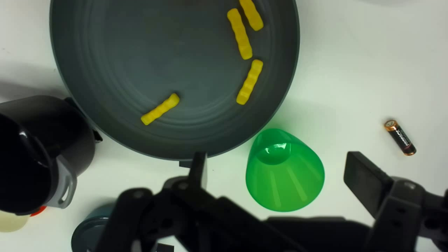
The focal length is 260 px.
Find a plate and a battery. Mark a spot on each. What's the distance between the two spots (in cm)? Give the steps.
Plate: at (196, 52), depth: about 28.4 cm
Battery: at (400, 137), depth: about 30.3 cm
Gap across the image: about 25.7 cm
Depth gap = 30.3 - 28.4 = 1.9 cm
Total distance = sqrt(gap across the image^2 + depth gap^2) = sqrt(25.7^2 + 1.9^2) = 25.8 cm
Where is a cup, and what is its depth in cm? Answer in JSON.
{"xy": [285, 175], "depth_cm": 29.9}
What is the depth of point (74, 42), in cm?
26.9
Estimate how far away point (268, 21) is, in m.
0.269
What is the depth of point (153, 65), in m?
0.290
